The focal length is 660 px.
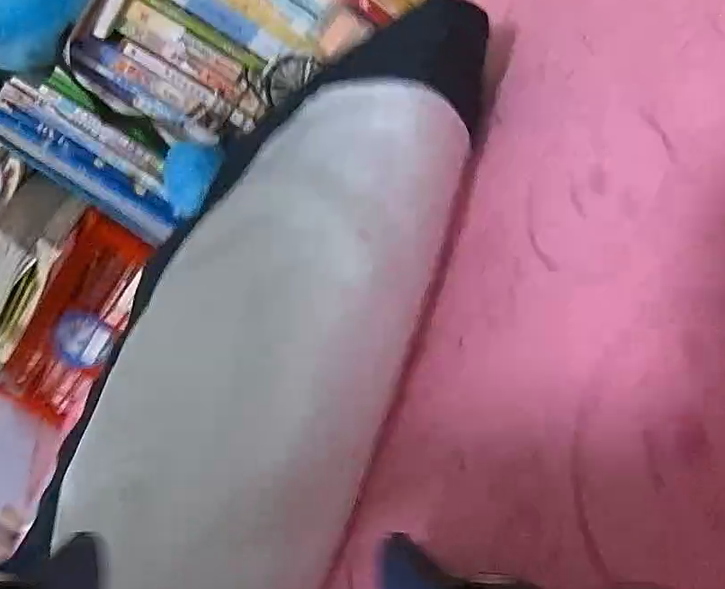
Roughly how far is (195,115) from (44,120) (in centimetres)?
15.8

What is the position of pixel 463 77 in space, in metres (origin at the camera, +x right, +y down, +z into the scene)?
(0.045, -0.092, 0.276)

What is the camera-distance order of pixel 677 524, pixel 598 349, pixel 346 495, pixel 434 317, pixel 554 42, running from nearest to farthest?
pixel 677 524 → pixel 598 349 → pixel 346 495 → pixel 434 317 → pixel 554 42

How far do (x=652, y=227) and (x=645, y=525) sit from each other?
0.078m

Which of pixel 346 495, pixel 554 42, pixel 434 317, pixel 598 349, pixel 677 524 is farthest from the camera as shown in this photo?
pixel 554 42

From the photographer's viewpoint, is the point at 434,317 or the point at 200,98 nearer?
the point at 434,317

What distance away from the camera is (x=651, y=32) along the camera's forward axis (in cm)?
21.3

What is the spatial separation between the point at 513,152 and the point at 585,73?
43 mm

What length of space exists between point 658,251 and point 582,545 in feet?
0.238

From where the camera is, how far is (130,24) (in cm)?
59.4

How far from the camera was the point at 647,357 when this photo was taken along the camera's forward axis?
0.452 ft

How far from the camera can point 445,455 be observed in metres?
0.175

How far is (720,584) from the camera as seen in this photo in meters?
0.091

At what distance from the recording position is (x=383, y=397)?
20.5 centimetres

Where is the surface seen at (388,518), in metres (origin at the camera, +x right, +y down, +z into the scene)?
(0.008, 0.060, 0.178)

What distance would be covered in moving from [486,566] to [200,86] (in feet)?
1.920

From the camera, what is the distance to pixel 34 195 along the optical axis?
2.159 feet

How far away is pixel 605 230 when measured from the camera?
17.5 cm

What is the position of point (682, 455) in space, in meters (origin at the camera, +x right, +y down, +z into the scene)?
(0.061, 0.028, 0.114)

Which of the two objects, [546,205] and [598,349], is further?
[546,205]

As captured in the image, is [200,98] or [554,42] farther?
[200,98]

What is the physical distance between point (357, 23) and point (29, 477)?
0.700 m

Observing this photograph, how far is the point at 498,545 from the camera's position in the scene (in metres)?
0.139
